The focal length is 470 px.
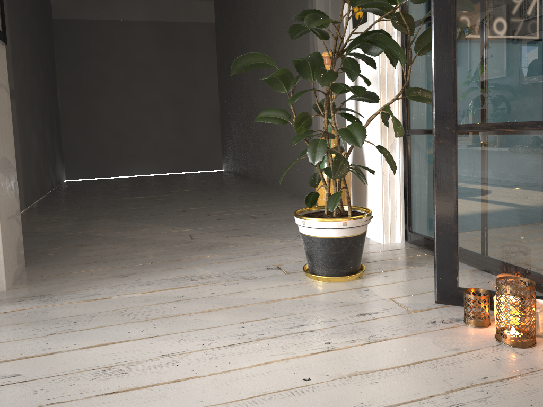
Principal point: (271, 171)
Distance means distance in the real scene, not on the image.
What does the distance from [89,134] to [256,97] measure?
339cm

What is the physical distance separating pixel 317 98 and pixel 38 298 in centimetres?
288

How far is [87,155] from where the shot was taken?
785 cm

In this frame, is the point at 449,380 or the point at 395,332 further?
the point at 395,332

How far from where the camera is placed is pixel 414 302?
180 cm

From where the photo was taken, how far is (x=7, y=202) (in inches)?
89.3

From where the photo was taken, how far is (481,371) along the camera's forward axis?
1.29m

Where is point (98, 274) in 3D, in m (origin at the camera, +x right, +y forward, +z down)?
(-0.86, 2.34, 0.52)

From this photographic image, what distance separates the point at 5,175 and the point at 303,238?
4.80 feet

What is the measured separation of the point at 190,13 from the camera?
8.17m

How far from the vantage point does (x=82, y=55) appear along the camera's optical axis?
7715 millimetres

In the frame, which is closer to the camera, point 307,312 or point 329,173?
point 307,312

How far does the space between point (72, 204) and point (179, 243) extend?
2.44m

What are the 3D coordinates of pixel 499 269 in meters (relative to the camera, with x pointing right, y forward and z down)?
(0.80, 1.65, 0.34)

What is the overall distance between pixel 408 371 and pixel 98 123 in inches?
294

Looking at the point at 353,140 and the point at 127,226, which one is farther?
the point at 127,226

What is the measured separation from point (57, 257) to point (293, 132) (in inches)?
105

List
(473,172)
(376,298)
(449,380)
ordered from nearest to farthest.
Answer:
(449,380) < (473,172) < (376,298)

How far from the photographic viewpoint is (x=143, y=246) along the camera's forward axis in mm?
2890

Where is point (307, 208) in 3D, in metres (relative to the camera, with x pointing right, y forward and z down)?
(0.18, 2.30, 0.18)

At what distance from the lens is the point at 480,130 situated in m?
1.63

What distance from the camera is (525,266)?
1608 mm

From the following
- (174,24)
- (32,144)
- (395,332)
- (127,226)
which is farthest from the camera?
(174,24)
